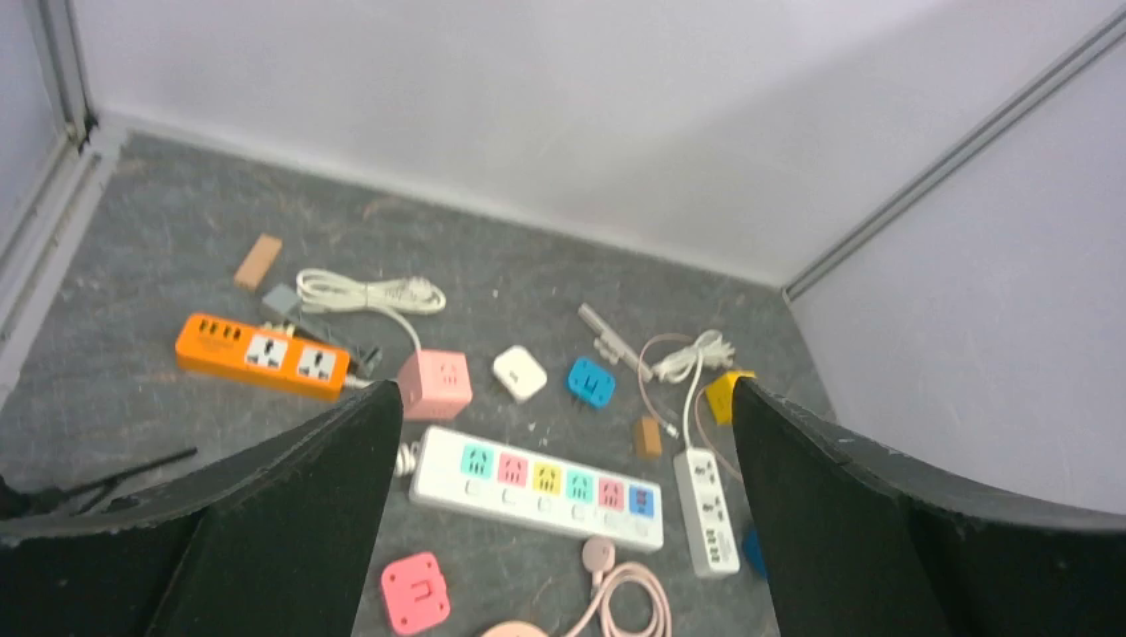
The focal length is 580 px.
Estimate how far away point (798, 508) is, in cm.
10.6
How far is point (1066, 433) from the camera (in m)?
0.756
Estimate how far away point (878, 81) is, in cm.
81.7
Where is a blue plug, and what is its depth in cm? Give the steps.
Location: (592, 384)
Opposite edges: (571, 370), (610, 396)
Size in pixels = √((610 - 571)² + (396 - 370)²) = 47 px
Actual size ≈ 6.4 cm
Depth = focal length × actual size / size in pixels = 580 × 6.4 / 47 = 79.0 cm
